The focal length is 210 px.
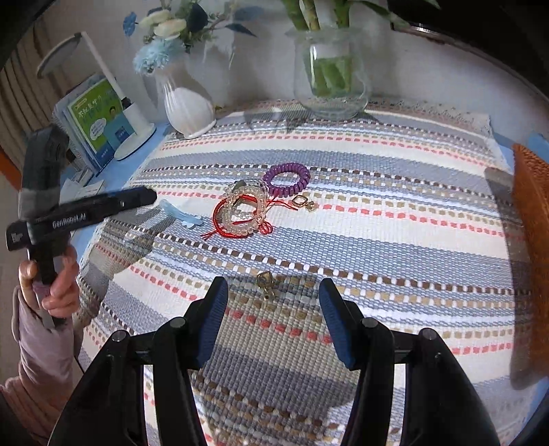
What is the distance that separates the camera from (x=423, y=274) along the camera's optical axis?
0.146m

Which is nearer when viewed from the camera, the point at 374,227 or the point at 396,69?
the point at 374,227

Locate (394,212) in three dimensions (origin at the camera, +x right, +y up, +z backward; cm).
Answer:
(12.1, 1.5, -18.6)

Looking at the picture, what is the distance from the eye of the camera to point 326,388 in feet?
0.392

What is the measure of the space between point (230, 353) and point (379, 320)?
0.405 feet

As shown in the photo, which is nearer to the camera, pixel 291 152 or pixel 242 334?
pixel 242 334

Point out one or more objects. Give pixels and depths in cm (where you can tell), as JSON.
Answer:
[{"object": "red cord bracelet", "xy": [220, 216]}, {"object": "white vase", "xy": [187, 103], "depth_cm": 31.0}, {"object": "striped mat", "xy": [377, 223], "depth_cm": 18.6}, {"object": "woven brown basket", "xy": [532, 219]}, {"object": "white lamp", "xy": [134, 130]}, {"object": "gold earring", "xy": [302, 202], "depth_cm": 22.0}]

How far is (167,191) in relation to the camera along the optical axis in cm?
29.7

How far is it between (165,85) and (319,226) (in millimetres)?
366

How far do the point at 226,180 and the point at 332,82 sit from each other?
215 mm

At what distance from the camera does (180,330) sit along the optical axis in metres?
0.067

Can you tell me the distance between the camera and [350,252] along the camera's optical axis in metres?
0.177

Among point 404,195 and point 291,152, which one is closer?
point 404,195

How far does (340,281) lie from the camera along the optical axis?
0.165 meters

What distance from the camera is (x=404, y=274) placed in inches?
5.96

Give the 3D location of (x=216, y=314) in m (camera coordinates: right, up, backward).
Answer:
(-0.026, -0.039, -0.089)

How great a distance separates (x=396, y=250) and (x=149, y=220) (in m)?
0.312

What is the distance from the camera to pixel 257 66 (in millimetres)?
335
